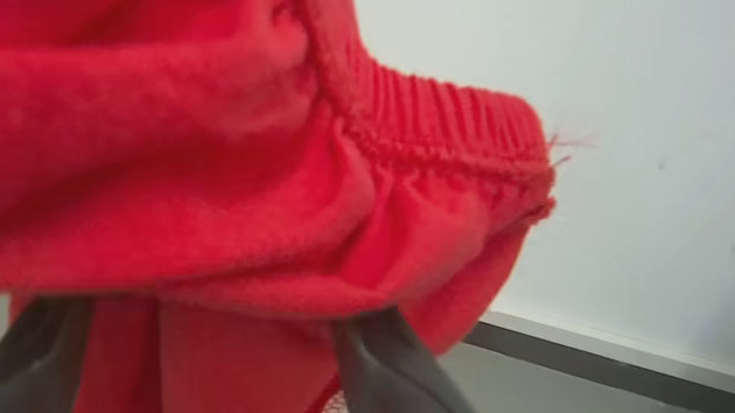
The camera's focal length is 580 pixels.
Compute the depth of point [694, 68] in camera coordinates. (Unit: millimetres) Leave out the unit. 537
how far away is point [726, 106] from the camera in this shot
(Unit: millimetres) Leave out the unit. 543
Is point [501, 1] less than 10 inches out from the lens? no
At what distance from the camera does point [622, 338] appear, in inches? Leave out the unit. 26.7
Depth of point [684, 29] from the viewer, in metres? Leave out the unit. 0.526
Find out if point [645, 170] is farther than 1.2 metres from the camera no
